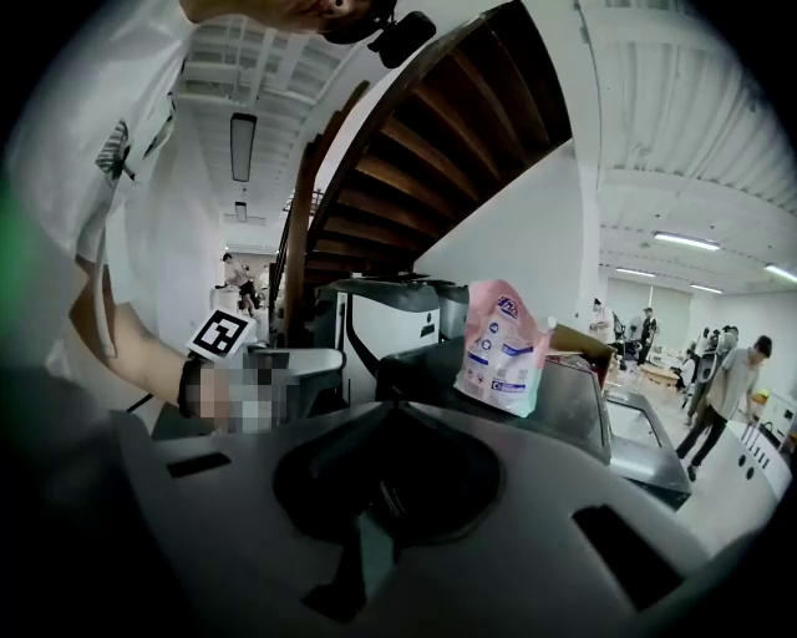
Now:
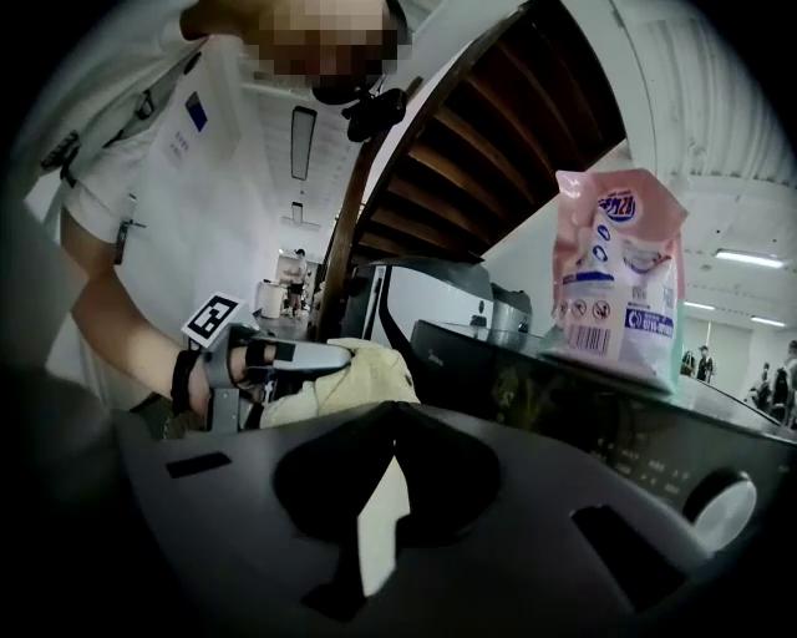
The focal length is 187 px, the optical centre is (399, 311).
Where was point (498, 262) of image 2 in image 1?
[445, 254]
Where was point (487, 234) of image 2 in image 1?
[435, 230]
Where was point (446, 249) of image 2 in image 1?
[397, 246]
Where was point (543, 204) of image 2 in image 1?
[486, 200]
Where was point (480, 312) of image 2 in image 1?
[428, 321]
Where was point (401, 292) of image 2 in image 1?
[363, 317]
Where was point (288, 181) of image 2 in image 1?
[229, 182]
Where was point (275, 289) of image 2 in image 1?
[229, 294]
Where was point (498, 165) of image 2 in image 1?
[443, 171]
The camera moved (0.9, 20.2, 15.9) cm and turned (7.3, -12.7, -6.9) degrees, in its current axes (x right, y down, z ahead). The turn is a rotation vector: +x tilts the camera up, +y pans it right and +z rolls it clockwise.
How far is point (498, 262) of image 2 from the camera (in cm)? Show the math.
Match in image 1: (445, 254)
Lens distortion: too large to triangulate
Depth by eye ≈ 170.7 cm
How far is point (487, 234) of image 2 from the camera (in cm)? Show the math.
Match in image 1: (435, 230)
Lens distortion: too large to triangulate
Depth by eye ≈ 166.4 cm
